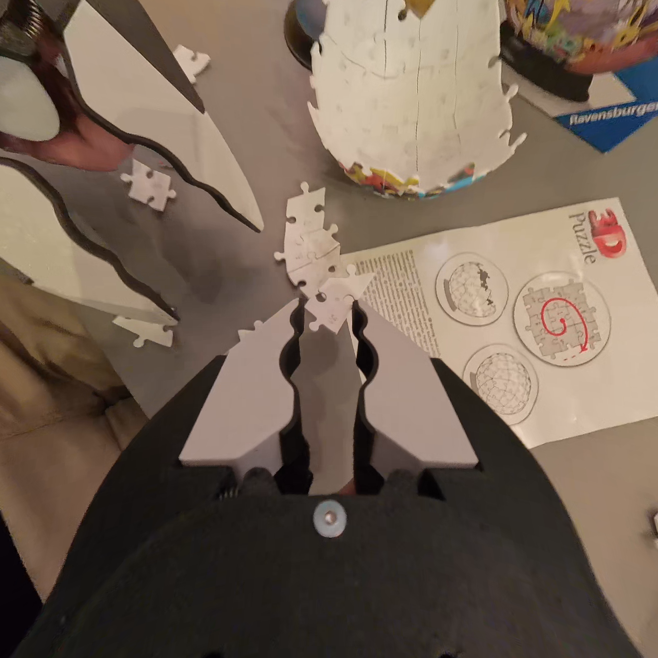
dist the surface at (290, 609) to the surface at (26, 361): 274mm
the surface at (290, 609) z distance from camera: 40mm
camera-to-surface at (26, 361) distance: 204mm
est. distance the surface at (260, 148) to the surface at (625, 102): 240mm
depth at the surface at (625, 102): 175mm
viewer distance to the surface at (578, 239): 194mm
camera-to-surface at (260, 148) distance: 202mm
